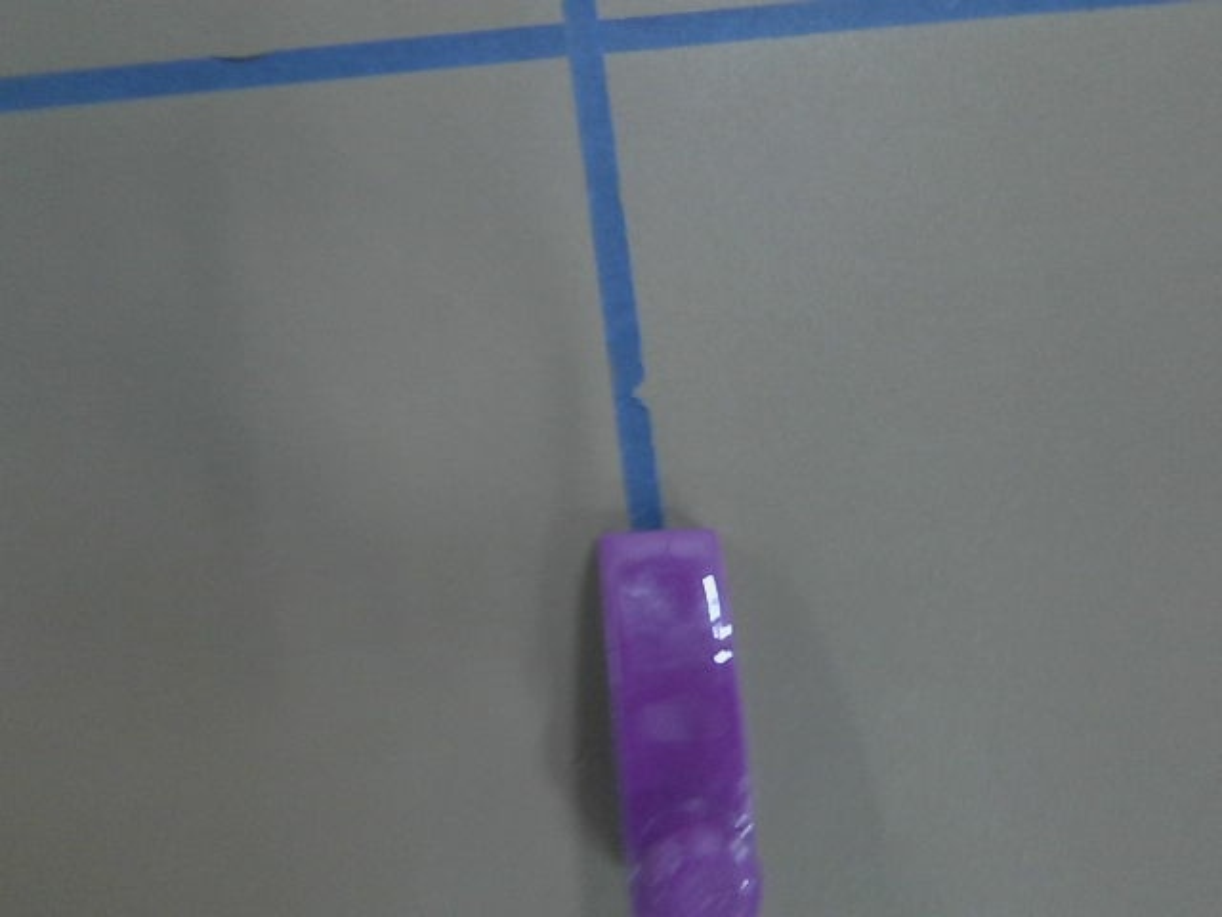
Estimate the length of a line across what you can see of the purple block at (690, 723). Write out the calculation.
Real size: about 3.1 cm
Opposite edges: (615, 732), (741, 718)
Apparent size = sqrt((741 - 615)^2 + (732 - 718)^2) = 127 px
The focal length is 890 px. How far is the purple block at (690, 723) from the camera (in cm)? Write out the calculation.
Depth = focal length * real size / apparent size = 890 * 3.1 / 127 = 21.7 cm
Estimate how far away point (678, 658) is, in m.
0.22
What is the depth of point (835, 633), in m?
0.25
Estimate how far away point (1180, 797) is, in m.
0.25
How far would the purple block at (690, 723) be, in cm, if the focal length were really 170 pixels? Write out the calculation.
Depth = focal length * real size / apparent size = 170 * 3.1 / 127 = 4.1 cm
